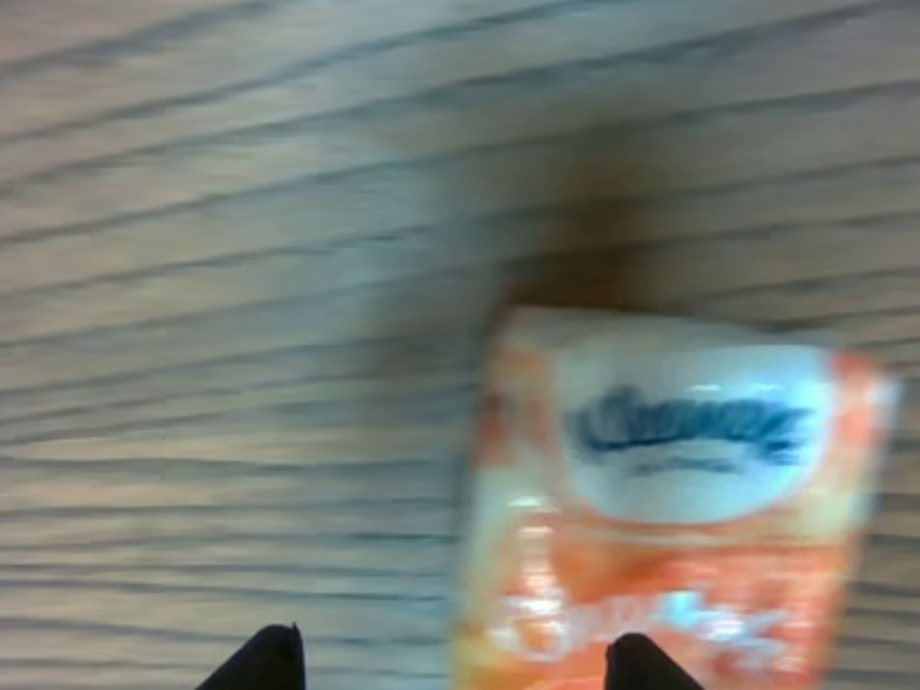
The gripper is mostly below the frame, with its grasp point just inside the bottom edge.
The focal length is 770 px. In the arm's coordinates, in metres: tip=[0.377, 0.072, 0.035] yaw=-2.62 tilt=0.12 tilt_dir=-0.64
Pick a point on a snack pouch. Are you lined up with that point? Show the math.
Snack pouch: at (682, 435)
Spot straight below the gripper: (472, 528)
Error right in the picture ≈ 0.032 m
Error up in the picture ≈ 0.020 m
Picture right, in the arm's axes = (cos(yaw), sin(yaw)) = (cos(-2.62), sin(-2.62)) = (-0.867, -0.498)
Picture up, in the arm's axes = (-sin(yaw), cos(yaw)) = (0.498, -0.867)
Move = error right * picture right + error up * picture up = 0.032 * (-0.867, -0.498) + 0.020 * (0.498, -0.867) = (-0.018, -0.033) m
Goal = tip + move = (0.377, 0.072) + (-0.018, -0.033) = (0.359, 0.039) m
Length of the move = sqrt((-0.018)^2 + (-0.033)^2) = 0.038 m
Lined up (within 0.02 m)? 0.038 >= 0.02, so no
